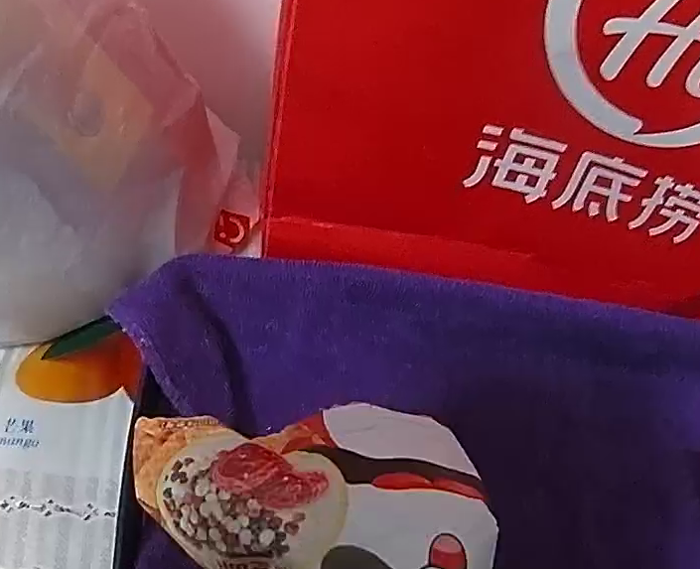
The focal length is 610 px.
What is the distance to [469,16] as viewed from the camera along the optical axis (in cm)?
16.2

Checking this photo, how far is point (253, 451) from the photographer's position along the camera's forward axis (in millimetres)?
94

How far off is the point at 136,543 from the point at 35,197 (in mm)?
105

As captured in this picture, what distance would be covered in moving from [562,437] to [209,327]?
0.473 ft

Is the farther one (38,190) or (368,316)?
(368,316)

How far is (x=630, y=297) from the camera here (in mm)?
242

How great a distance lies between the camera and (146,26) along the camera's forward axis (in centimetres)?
19.9

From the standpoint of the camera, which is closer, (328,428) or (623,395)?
(328,428)

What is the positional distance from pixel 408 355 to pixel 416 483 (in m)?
0.14

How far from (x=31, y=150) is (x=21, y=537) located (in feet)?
0.40

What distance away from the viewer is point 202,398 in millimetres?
189

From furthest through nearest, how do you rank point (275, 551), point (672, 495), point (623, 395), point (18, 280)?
point (623, 395)
point (672, 495)
point (18, 280)
point (275, 551)

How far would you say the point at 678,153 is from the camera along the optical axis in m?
0.19

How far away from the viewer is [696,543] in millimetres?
207

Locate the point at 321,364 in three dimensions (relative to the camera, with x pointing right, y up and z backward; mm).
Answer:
(-11, -30, -225)

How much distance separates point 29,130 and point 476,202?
0.482 feet

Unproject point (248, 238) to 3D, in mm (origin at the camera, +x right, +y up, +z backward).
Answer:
(-44, 21, -267)

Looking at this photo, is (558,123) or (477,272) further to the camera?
(477,272)

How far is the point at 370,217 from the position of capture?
220 millimetres

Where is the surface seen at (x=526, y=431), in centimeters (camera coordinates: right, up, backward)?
(7.0, -5.6, -22.9)

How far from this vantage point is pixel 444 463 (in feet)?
0.32

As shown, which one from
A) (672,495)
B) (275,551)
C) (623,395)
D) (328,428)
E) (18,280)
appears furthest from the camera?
(623,395)

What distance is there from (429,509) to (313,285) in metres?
0.14
